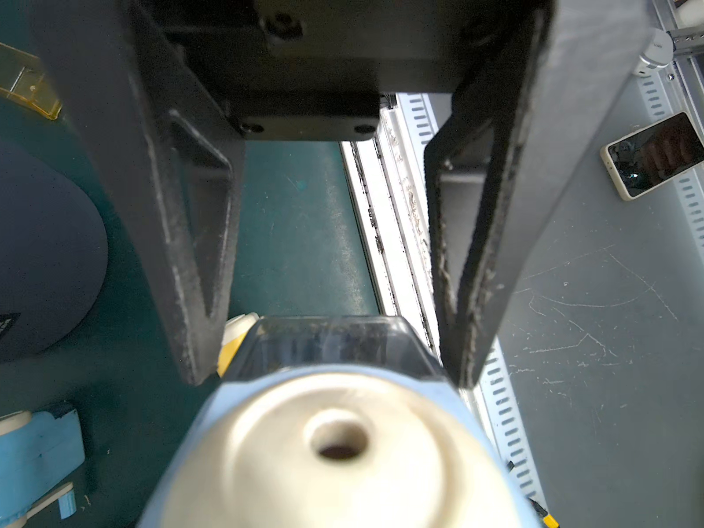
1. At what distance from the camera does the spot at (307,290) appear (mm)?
337mm
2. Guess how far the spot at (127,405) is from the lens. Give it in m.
0.289m
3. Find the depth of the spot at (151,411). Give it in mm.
293mm
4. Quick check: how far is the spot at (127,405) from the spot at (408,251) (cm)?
33.9cm
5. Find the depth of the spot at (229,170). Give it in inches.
3.6in
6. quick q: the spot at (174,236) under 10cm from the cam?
Yes
